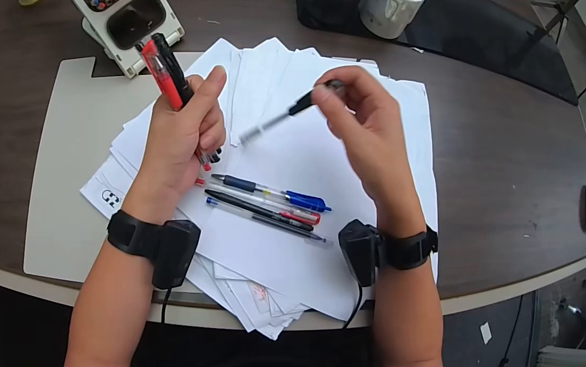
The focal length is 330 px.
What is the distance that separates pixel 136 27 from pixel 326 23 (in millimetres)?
292

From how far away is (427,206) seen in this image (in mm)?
418

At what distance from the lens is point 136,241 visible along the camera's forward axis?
0.909 ft

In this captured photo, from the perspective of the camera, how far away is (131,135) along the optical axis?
364 mm

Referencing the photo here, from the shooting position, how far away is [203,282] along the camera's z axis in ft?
1.12

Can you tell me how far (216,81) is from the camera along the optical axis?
0.27 metres

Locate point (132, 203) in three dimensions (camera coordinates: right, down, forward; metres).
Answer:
(-0.149, 0.019, 0.278)

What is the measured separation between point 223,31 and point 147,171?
275 mm

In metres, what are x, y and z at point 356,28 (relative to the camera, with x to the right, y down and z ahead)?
(0.113, -0.251, 0.490)

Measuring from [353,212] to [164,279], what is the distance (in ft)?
0.75

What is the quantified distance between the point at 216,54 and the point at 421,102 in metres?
0.30

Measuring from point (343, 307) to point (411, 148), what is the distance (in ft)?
0.73

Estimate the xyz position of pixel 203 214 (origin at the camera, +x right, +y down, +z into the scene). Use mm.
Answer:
(-99, 35, 356)

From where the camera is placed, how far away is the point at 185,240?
0.28 metres

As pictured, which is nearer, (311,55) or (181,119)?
(181,119)

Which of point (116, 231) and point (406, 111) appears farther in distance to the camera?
point (406, 111)

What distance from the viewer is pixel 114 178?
1.154 ft

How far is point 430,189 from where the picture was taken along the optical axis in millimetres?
423

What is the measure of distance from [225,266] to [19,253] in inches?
10.60

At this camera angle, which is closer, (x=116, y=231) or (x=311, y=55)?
(x=116, y=231)

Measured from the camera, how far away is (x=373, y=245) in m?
0.30
